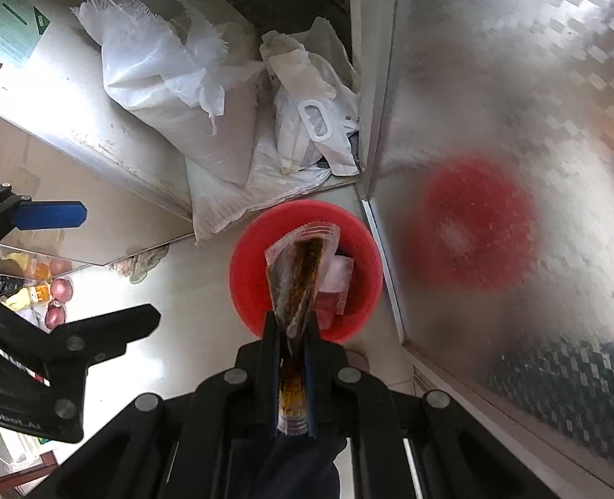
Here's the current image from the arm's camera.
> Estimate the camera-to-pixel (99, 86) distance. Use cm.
26.9 cm
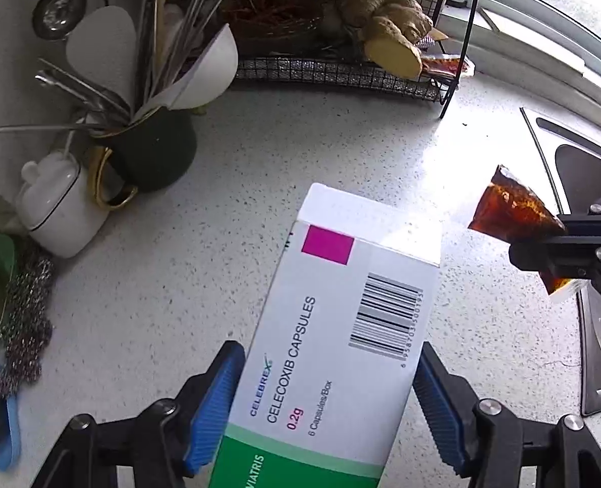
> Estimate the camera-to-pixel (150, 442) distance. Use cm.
5.4 cm
